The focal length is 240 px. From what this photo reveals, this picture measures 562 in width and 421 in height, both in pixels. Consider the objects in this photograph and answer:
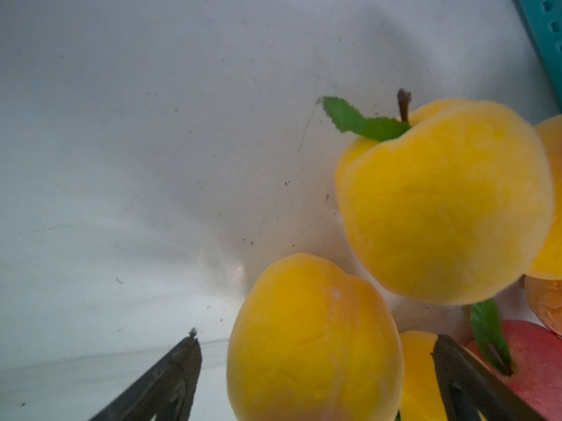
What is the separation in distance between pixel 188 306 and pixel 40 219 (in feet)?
0.249

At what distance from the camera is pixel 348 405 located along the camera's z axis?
0.252ft

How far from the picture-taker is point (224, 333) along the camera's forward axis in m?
0.147

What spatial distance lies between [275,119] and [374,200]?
0.221 feet

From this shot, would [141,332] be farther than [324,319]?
Yes

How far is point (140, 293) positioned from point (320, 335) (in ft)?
0.339

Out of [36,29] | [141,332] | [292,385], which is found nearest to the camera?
[292,385]

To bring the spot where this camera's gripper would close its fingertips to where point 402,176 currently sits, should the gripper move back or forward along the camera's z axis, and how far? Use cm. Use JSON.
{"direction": "back", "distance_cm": 2.8}

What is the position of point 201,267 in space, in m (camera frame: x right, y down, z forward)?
(-0.042, 0.029, 0.135)

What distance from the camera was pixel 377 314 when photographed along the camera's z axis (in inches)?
3.63

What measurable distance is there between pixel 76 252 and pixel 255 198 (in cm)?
8.8

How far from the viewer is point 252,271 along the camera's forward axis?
138mm

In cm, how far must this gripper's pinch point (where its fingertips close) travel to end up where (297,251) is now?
5.1

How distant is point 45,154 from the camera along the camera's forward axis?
114 millimetres

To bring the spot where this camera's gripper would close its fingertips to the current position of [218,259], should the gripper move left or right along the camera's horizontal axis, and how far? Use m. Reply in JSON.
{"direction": "left", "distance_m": 0.045}

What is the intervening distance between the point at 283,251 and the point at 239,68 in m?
0.089

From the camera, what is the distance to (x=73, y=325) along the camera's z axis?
13.6 centimetres

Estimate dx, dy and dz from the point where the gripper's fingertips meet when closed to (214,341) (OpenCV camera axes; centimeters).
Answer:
(-5.0, 2.3, 5.3)

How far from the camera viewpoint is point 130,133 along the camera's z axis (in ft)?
0.376

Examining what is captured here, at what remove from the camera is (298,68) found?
0.112 m

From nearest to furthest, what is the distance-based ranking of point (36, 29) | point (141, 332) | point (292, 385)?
point (292, 385) < point (36, 29) < point (141, 332)

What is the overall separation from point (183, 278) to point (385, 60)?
150 mm

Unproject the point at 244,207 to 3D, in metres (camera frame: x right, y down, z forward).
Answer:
(-0.018, -0.001, 0.128)

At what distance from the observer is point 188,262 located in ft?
0.438

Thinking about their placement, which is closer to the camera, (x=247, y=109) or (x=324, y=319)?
(x=324, y=319)

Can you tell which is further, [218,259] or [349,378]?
[218,259]

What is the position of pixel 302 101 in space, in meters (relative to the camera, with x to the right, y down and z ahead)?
(0.011, -0.050, 0.116)
